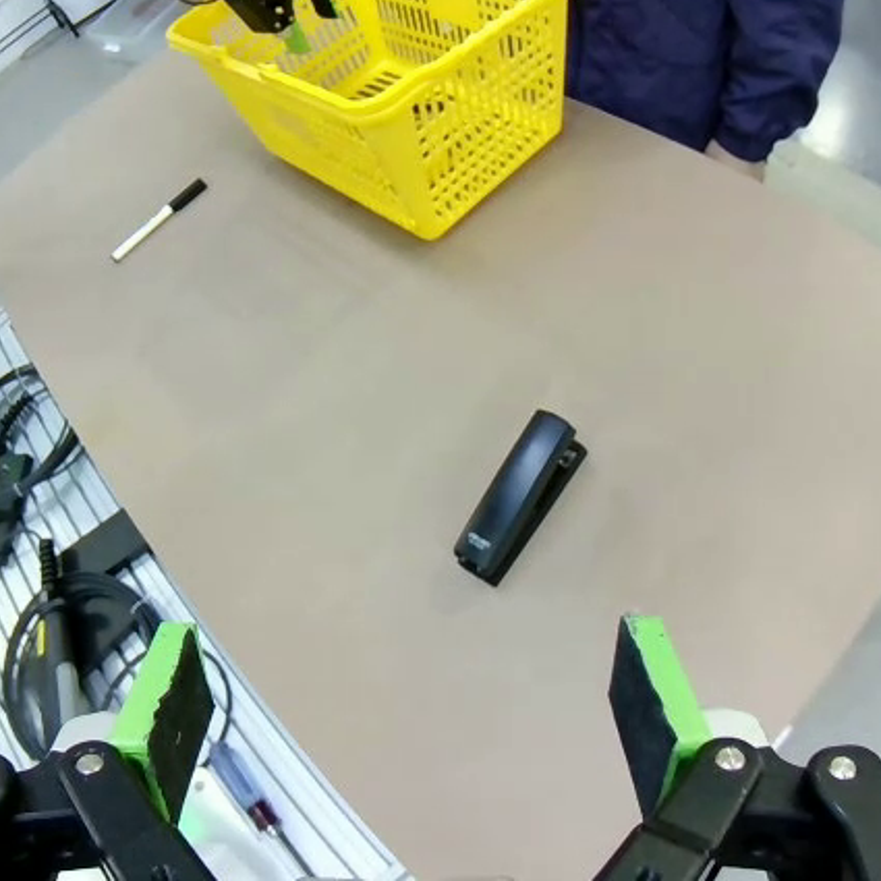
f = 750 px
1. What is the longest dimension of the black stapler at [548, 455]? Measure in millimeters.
115 mm
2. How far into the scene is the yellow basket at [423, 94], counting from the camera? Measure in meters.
0.519 m
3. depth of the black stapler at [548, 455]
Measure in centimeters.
48.3 cm
